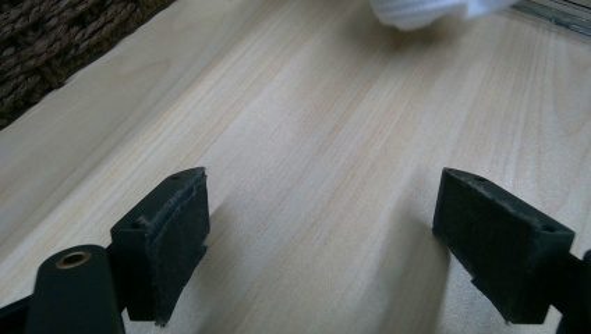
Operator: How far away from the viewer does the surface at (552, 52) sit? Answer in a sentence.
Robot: The range from the camera to the surface at (552, 52) is 0.145 m.
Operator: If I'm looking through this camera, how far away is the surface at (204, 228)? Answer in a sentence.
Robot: Looking through the camera, the surface at (204, 228) is about 0.089 m away.
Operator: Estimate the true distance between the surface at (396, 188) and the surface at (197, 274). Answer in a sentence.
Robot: Measured point to point, the surface at (396, 188) and the surface at (197, 274) are 0.075 m apart.
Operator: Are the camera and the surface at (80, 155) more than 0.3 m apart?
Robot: No
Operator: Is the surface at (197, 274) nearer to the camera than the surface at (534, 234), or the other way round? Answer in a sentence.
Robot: Comparing the surface at (534, 234) with the surface at (197, 274), the nearer to the camera is the surface at (534, 234).
